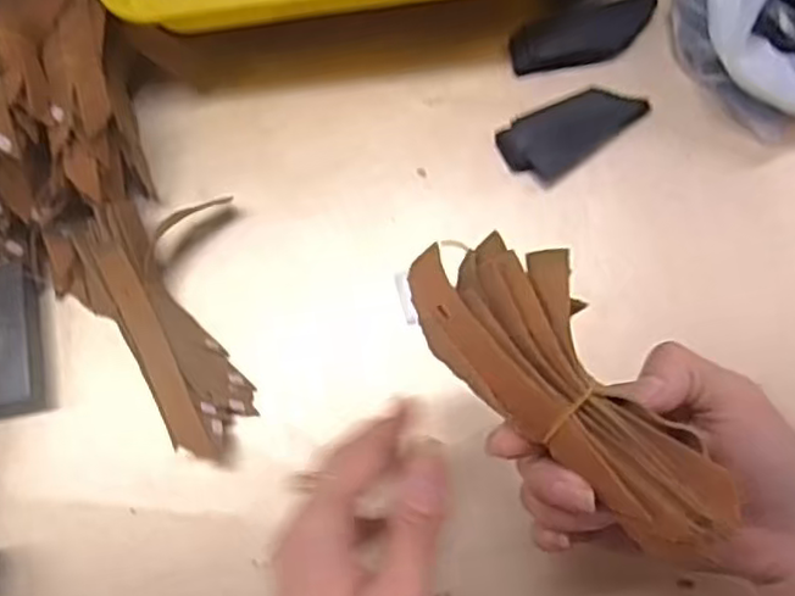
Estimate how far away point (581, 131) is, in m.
0.439
